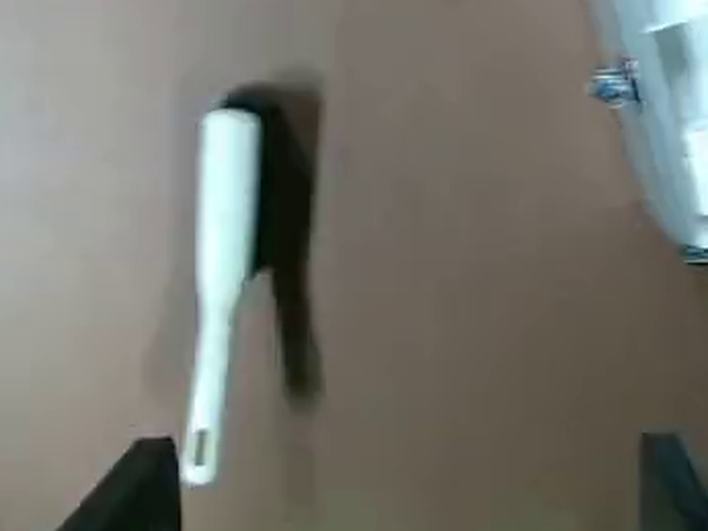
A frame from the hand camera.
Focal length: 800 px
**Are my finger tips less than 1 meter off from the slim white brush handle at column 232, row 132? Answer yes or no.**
yes

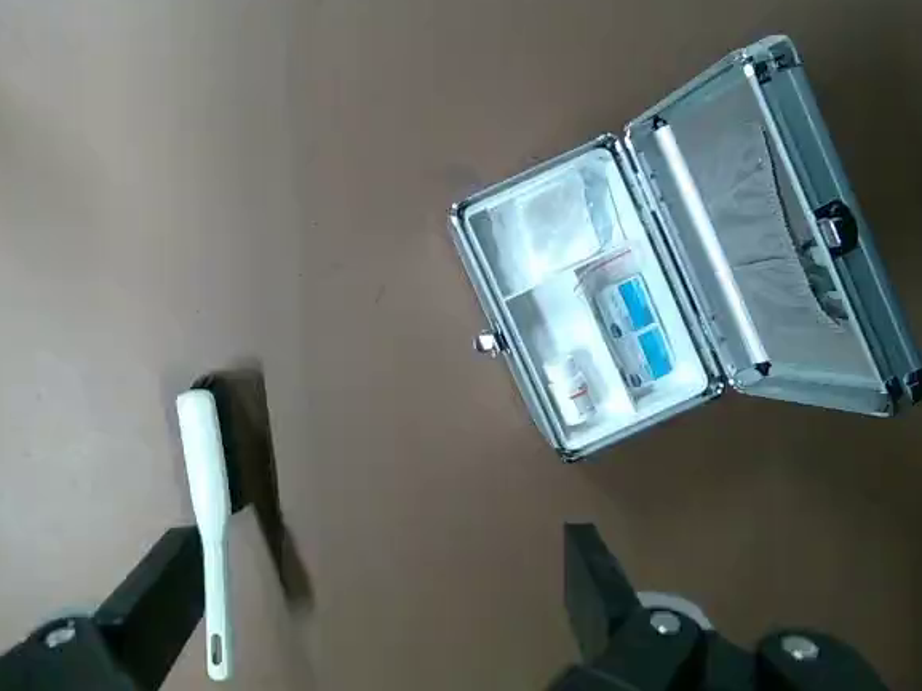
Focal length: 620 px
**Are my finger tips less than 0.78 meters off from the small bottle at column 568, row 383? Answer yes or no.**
yes

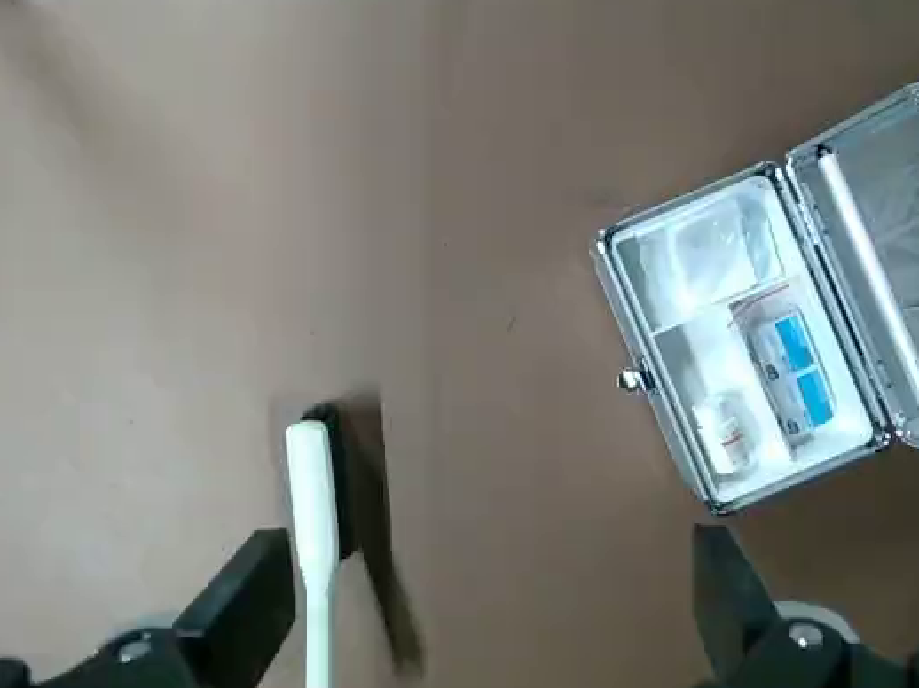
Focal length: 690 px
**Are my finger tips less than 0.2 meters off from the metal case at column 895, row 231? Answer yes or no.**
no

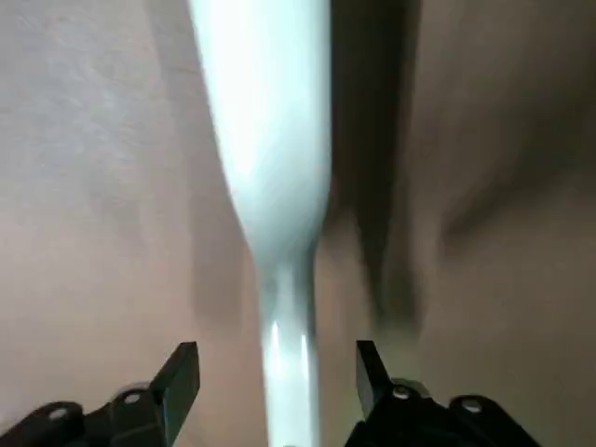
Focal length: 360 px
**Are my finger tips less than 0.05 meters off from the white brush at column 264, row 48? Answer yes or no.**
no

